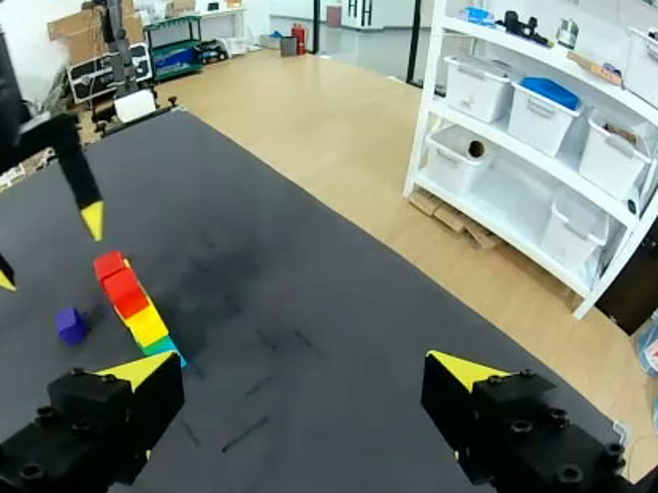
real distance point column 168, row 91 to point column 287, row 148	177 cm
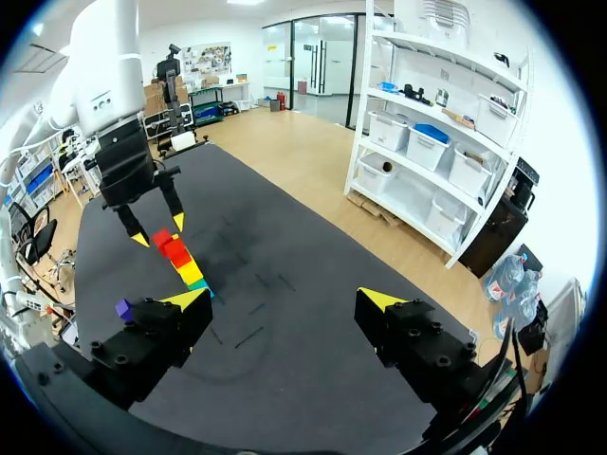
real distance point column 441, row 249 to point column 301, row 334	154 cm
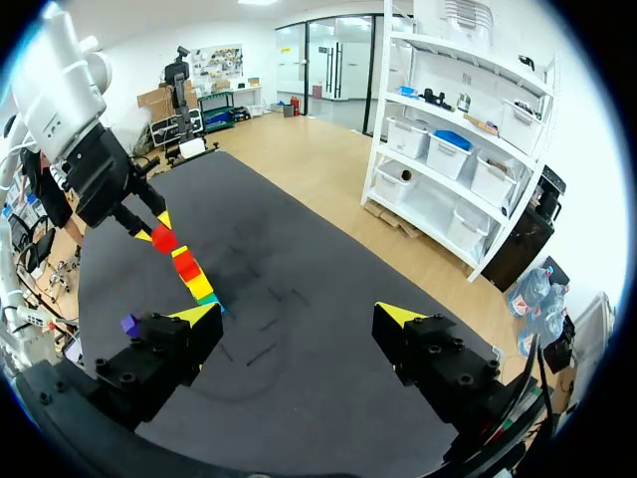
real distance point column 260, row 170 to point column 398, row 66	197 cm
